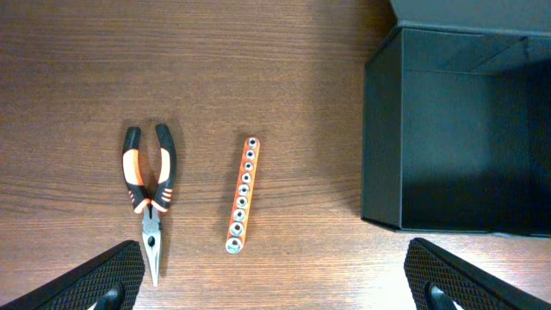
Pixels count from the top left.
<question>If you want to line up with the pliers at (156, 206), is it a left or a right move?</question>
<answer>Left.</answer>
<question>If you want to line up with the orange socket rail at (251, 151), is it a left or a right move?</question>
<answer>Left.</answer>
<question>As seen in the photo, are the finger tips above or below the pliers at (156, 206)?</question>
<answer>Below.</answer>
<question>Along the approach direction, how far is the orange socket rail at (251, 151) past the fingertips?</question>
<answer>About 0.197 metres.</answer>
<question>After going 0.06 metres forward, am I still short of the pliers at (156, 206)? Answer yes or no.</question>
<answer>Yes.</answer>
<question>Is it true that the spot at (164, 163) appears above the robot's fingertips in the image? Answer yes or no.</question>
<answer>Yes.</answer>
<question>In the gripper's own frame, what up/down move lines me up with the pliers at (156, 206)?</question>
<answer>0.099 metres down.</answer>
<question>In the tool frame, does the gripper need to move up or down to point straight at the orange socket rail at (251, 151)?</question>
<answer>Down.</answer>
